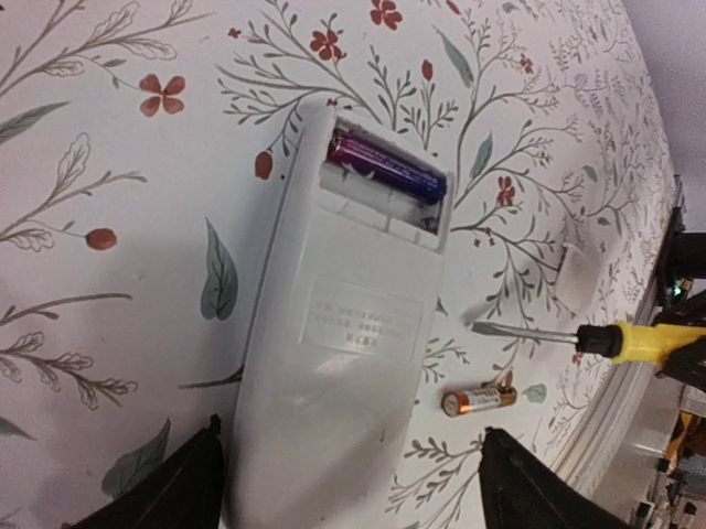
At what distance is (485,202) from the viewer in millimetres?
156

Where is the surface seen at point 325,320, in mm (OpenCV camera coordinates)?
(-6, 15, 94)

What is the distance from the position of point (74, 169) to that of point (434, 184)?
0.352ft

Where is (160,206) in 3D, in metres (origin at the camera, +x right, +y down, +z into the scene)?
(-0.049, -0.014, 0.089)

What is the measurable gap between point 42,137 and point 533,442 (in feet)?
0.853

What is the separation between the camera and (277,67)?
10.5 centimetres

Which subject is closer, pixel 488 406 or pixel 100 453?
pixel 100 453

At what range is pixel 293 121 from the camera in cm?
10.9

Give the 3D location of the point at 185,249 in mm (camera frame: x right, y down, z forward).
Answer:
(-43, -3, 93)

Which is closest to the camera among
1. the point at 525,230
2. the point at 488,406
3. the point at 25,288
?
the point at 25,288

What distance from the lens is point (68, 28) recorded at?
71mm

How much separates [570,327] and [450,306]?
0.384ft

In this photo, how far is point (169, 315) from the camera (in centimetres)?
9.0

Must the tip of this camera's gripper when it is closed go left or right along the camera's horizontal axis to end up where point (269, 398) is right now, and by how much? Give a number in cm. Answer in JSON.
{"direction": "left", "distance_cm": 2.0}

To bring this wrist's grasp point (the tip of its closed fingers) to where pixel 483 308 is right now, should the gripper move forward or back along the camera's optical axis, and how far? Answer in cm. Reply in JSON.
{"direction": "forward", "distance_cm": 6.1}

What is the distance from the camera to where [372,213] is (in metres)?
0.102

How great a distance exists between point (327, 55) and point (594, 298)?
0.229 m

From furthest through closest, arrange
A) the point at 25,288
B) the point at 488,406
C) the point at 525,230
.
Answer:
the point at 525,230, the point at 488,406, the point at 25,288

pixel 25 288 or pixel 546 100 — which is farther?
pixel 546 100

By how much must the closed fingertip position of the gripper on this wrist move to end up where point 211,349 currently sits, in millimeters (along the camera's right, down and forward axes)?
(-38, -27, 2)

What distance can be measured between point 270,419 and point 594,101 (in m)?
0.310

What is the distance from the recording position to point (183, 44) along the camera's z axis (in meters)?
0.089

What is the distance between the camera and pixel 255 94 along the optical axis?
10.2cm

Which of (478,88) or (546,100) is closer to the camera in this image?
(478,88)

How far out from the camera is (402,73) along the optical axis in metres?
0.131

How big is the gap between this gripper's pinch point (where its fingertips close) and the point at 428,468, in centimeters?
6.7

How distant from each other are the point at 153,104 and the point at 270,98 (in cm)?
3.5
